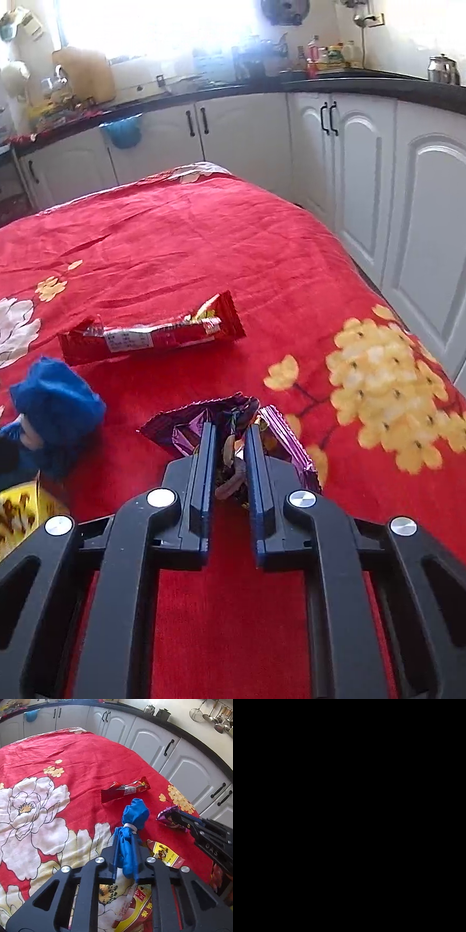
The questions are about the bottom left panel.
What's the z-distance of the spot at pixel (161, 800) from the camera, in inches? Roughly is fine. approx. 9 in
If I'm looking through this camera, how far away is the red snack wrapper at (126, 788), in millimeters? approx. 172 mm
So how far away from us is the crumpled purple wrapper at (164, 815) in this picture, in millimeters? approx. 172 mm
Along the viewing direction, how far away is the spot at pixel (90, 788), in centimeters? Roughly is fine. approx. 18 cm
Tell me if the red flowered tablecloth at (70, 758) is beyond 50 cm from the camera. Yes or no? no
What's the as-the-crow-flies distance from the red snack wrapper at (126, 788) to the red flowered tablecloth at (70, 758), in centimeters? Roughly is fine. approx. 16 cm
